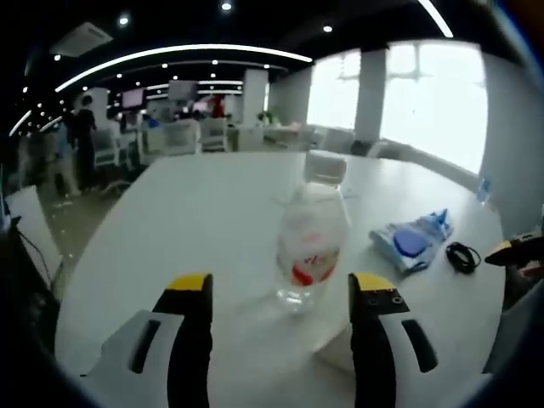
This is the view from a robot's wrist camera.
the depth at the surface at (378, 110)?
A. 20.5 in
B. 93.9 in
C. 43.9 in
B
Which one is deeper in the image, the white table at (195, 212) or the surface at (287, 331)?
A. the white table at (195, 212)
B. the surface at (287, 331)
A
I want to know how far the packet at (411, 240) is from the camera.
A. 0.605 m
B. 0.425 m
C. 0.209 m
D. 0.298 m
D
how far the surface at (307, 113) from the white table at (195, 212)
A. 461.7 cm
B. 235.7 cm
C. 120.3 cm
A
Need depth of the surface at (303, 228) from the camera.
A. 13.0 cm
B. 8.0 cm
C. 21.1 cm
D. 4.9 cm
A
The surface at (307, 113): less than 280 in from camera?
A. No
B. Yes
B
